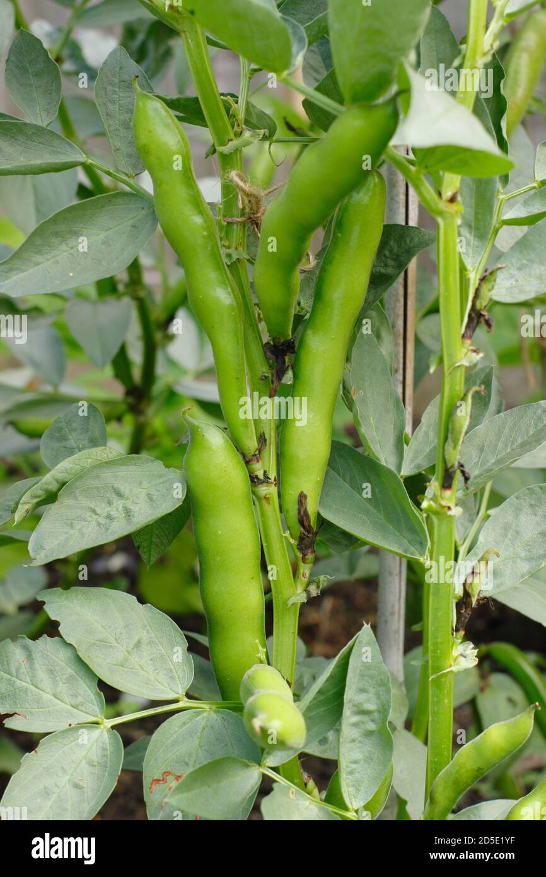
breadth of the small young pod at column 476, row 762 (meters) = 0.014
real length of the green bean pod at column 197, row 253 (meters) = 0.154
the plant leaf at column 365, row 723 len (meters) = 0.073
